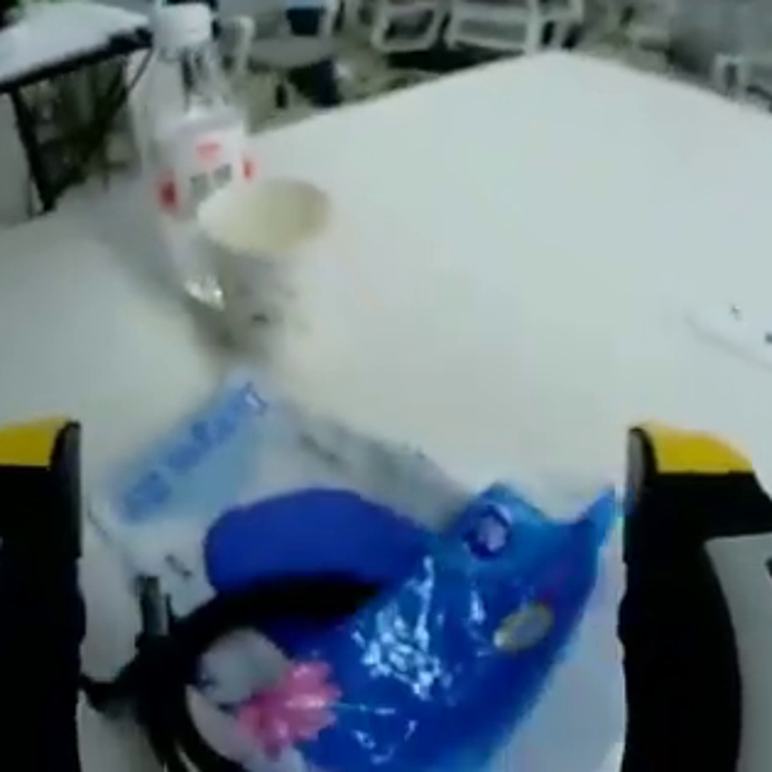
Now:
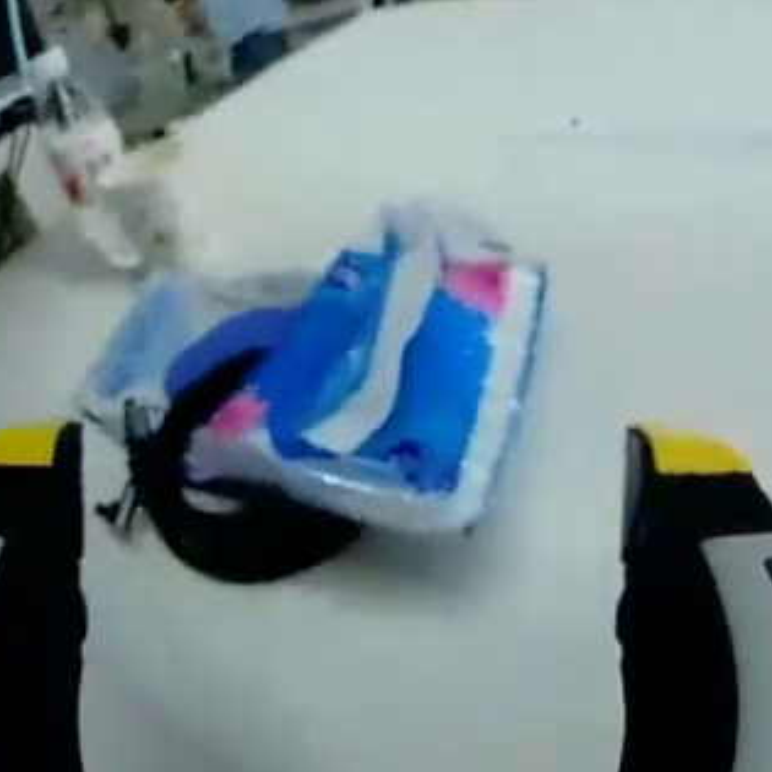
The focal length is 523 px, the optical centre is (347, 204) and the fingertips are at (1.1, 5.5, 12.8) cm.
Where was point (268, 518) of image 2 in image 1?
out of view
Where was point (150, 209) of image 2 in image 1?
[255, 288]
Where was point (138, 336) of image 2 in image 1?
[190, 448]
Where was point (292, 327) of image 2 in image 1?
[398, 572]
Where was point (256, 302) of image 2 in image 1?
[355, 481]
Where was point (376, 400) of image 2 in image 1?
out of view
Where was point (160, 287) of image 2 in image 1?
[238, 389]
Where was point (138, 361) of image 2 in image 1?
[180, 483]
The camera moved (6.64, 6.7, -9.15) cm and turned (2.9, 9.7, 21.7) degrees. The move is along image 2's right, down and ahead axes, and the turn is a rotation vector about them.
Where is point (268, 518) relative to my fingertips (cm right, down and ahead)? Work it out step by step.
In image 1: out of view, so can't triangulate
Depth by eye ≈ 16.3 cm
Right of the camera ≈ -2.9 cm
Down from the camera ≈ 11.4 cm
Offset = (right, down, depth) - fingertips = (-2.9, 11.4, 16.3) - (1.1, 5.5, 12.8) = (-4.0, 5.9, 3.5) cm
Would the fingertips close on that exact spot? no
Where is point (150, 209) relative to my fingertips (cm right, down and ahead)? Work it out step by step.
In image 1: (255, 288)
Lens distortion: small
Without the rotation = (255, 288) rotated by (-2.9, -9.7, -21.7) degrees = (206, 366)
Parallax in y = 366 - 209 = 157 px
Pixels from centre = 366 - 204 = 162 px
Depth = (focal length · move down - pixels from centre · move ahead) / parallax = (523 · 6.7 - 162 · (-9.15)) / 157 = (3504.1 - (-1482.3)) / 157 = 4986.4 / 157 = 31.8 cm
Right of the camera ≈ -12.5 cm
Down from the camera ≈ 0.3 cm
Offset = (right, down, depth) - fingertips = (-12.5, 0.3, 31.8) - (1.1, 5.5, 12.8) = (-13.6, -5.2, 19.0) cm
Would the fingertips close on that exact spot? no
